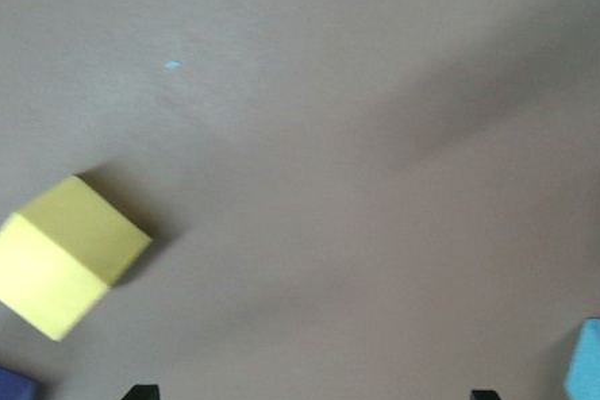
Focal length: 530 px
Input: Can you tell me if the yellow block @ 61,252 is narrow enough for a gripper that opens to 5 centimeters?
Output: no
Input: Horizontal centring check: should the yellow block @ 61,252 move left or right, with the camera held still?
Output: right
